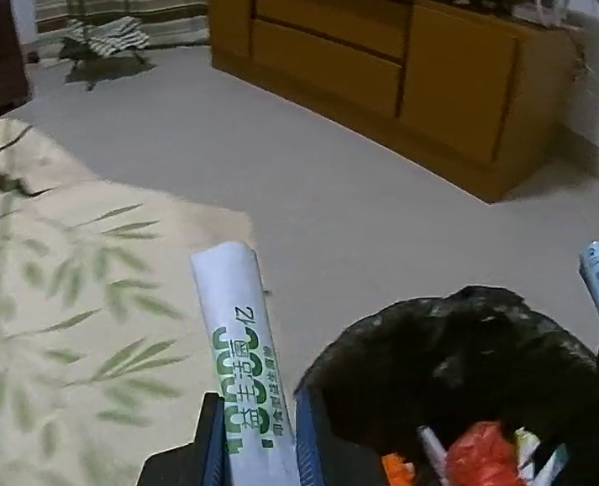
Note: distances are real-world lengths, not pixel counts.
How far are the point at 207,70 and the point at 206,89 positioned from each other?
0.730ft

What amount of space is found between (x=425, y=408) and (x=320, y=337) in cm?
61.2

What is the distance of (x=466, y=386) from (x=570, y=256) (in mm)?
1028

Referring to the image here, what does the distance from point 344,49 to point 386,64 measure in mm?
163

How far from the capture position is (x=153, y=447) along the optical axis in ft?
0.526

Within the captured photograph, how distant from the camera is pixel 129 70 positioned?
213.6cm

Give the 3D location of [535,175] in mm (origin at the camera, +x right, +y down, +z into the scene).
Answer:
(758, -224, 1528)

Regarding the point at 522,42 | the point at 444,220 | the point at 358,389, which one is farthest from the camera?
the point at 444,220

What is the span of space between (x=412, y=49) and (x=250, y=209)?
0.627 metres

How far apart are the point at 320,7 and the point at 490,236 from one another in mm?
871

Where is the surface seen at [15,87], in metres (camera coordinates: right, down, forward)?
(-1.130, -0.652, 1.796)

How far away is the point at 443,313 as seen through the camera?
37.1cm

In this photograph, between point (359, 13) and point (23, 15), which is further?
point (23, 15)

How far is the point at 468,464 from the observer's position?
1.037 feet

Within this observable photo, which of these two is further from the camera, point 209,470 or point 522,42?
point 522,42

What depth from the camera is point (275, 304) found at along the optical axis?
3.439 ft

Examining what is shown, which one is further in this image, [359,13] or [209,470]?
[359,13]

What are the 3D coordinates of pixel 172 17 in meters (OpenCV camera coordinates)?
(-0.577, -1.075, 2.219)

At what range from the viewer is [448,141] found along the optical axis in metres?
1.392

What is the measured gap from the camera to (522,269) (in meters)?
1.168

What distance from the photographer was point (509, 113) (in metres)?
1.217

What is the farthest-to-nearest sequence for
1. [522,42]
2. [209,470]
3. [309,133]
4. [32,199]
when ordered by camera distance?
[309,133] → [522,42] → [32,199] → [209,470]

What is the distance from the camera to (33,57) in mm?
2259
